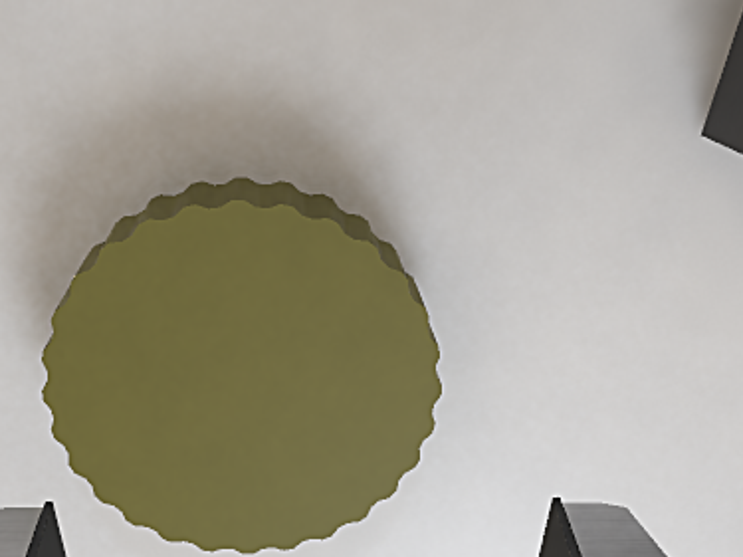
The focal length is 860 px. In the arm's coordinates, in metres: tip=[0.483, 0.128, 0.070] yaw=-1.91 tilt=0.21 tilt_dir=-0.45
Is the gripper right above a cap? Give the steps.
Cap: pixel (242, 367)
Where the gripper would land: (298, 412)
Offset right in the image ≈ -0.008 m
Offset up in the image ≈ 0.008 m
Image right, in the arm's axes = (cos(yaw), sin(yaw)) = (cos(-1.91), sin(-1.91)) = (-0.333, -0.943)
Image up, in the arm's axes = (-sin(yaw), cos(yaw)) = (0.943, -0.333)
Move = offset right × image right + offset up × image up = -0.008 × (-0.333, -0.943) + 0.008 × (0.943, -0.333) = (0.010, 0.005) m
New position = tip + move = (0.483, 0.128) + (0.010, 0.005) = (0.493, 0.133) m
Distance to move = √(0.010² + 0.005²) = 0.011 m
Lined up (within 0.02 m)? 0.011 < 0.02, so yes
